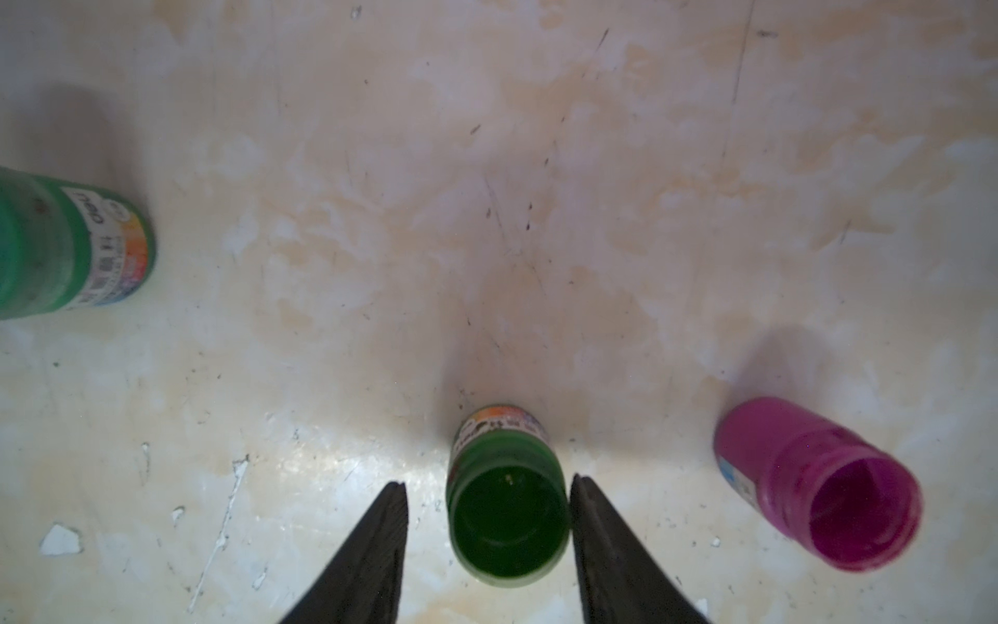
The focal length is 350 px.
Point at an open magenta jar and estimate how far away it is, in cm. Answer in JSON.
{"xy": [814, 487], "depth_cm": 8.7}
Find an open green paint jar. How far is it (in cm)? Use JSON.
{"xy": [508, 508], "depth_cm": 9.1}
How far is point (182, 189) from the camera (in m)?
0.11
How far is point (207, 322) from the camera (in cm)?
11.1
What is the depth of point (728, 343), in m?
0.12
